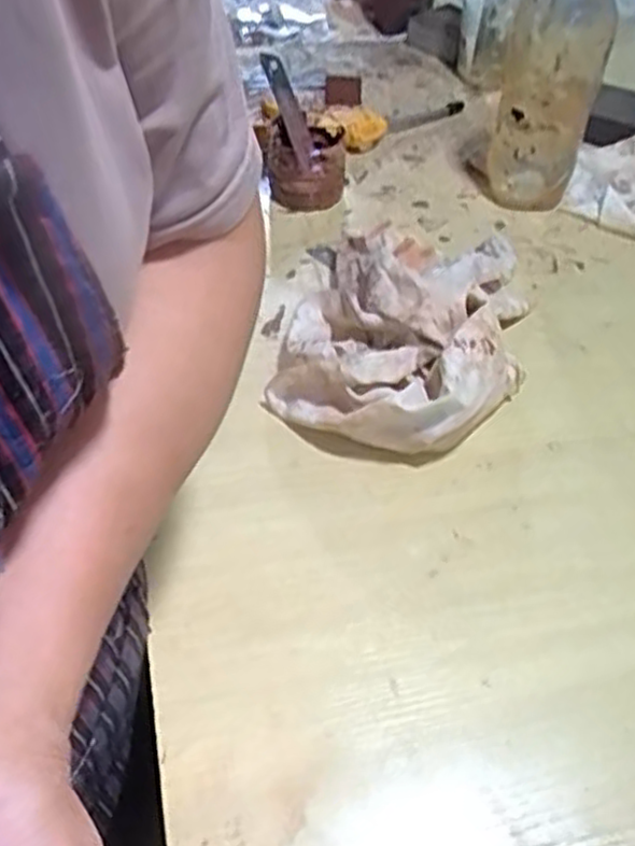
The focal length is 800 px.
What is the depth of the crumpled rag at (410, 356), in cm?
53.1
